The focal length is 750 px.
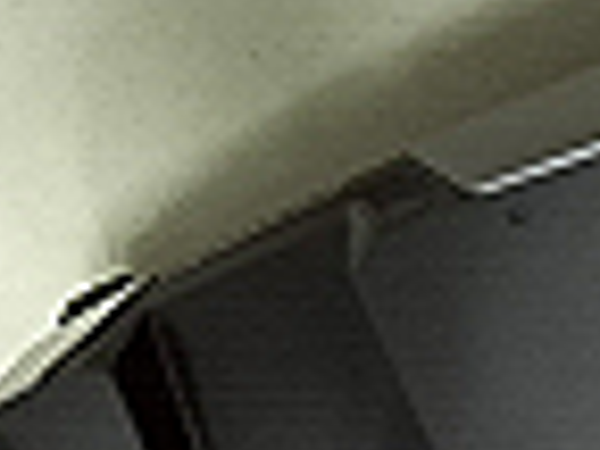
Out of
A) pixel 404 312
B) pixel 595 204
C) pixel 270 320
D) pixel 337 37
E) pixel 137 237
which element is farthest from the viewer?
pixel 137 237

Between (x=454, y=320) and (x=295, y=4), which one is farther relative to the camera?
(x=295, y=4)

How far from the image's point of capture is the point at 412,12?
598 millimetres

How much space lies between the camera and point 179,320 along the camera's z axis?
0.52 meters

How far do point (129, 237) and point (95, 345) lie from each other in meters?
0.29

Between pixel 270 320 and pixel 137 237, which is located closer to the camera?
pixel 270 320

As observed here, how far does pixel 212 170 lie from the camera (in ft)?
2.38

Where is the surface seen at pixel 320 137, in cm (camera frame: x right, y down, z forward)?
(1.8, -7.9, 66.7)

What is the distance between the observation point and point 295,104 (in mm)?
666

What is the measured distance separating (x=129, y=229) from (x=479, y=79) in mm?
396

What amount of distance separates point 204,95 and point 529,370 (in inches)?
17.37

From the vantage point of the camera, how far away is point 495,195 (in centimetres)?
34.1

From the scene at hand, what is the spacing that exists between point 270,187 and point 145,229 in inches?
6.29

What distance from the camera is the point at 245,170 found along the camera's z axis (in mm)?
710

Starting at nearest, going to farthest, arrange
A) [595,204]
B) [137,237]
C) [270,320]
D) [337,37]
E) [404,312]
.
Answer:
[595,204] → [404,312] → [270,320] → [337,37] → [137,237]

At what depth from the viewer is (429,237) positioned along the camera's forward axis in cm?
36.1

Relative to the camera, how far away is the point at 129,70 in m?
0.73

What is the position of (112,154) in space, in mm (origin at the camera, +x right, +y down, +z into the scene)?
(-194, -74, 769)

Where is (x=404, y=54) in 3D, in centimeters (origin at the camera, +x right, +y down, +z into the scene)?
(8.5, -14.0, 61.2)

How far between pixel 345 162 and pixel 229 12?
0.17 meters

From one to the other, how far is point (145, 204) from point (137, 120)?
0.288 ft

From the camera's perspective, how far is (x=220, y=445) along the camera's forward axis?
20.05 inches
